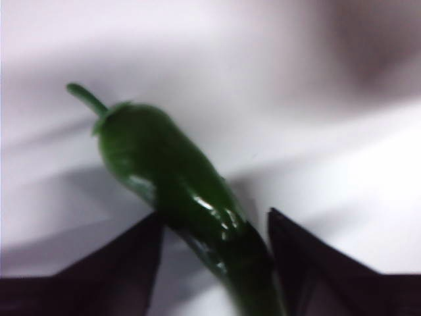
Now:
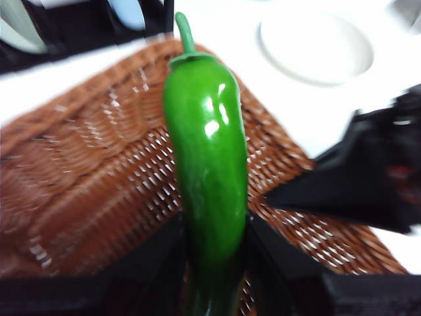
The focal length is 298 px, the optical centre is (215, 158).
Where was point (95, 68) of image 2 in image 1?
out of view
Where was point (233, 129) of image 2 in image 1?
moved
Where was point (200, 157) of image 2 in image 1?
moved
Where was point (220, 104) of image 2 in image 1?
moved
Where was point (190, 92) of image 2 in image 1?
moved
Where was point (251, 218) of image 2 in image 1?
on the gripper
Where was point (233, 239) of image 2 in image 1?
moved
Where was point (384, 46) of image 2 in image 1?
out of view
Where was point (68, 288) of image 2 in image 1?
on the gripper
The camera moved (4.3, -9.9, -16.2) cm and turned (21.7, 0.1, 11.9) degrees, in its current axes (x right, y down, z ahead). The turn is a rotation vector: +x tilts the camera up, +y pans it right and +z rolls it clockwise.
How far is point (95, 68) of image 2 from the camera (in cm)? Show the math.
Same point in image 1: out of view, so can't triangulate
Depth ≈ 43.6 cm
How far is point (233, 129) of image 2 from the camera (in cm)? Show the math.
Same point in image 1: it moved, so can't triangulate
Depth ≈ 10.1 cm
